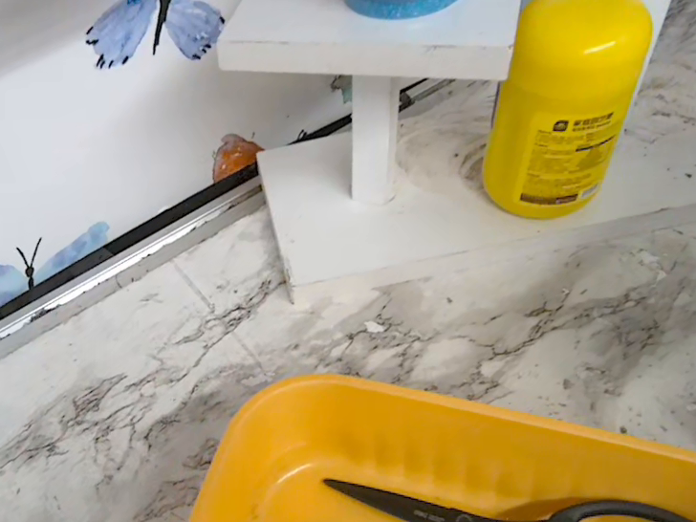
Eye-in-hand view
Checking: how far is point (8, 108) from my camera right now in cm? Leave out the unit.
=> 40.1
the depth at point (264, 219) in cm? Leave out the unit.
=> 51.1
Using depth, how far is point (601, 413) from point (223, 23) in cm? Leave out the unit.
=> 35.1
